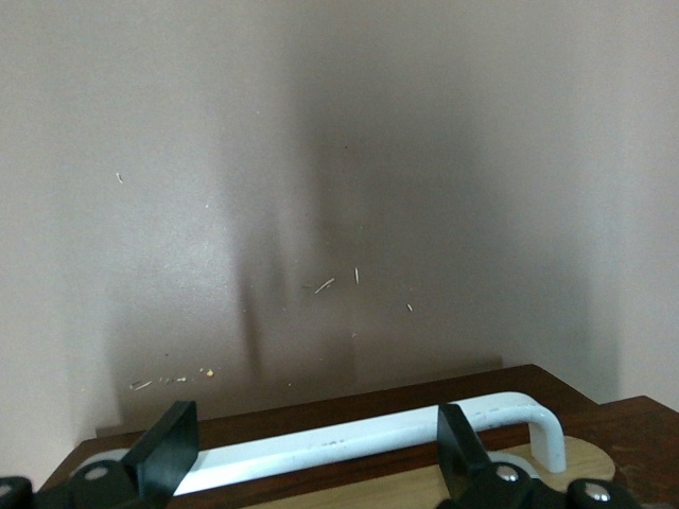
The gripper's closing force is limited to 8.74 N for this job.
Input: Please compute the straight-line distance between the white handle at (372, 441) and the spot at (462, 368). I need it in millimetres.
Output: Looks like 183 millimetres.
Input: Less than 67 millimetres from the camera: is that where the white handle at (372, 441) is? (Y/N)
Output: N
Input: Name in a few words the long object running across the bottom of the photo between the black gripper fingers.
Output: A white bar-shaped handle
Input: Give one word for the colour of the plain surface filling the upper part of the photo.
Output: Grey
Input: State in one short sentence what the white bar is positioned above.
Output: The white bar is above a dark brown wooden piece with a lighter wooden part.
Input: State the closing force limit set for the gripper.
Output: 8.74 N
